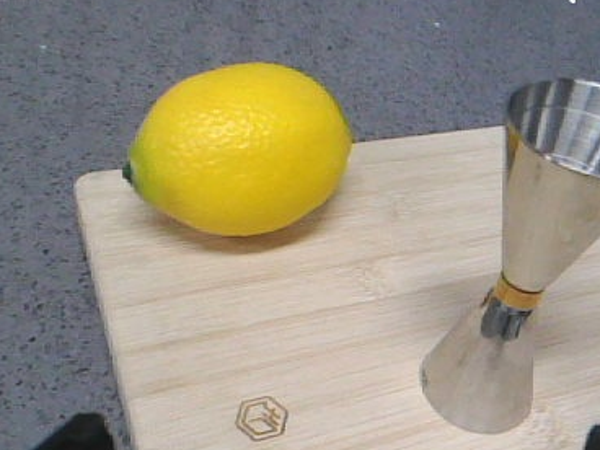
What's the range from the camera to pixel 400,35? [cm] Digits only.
51.8
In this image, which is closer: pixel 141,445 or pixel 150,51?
pixel 141,445
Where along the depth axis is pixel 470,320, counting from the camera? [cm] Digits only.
26.9
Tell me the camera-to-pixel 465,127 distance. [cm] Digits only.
44.5
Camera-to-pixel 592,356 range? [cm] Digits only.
30.7
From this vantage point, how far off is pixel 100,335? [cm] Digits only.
30.9
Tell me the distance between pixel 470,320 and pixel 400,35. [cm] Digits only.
29.3
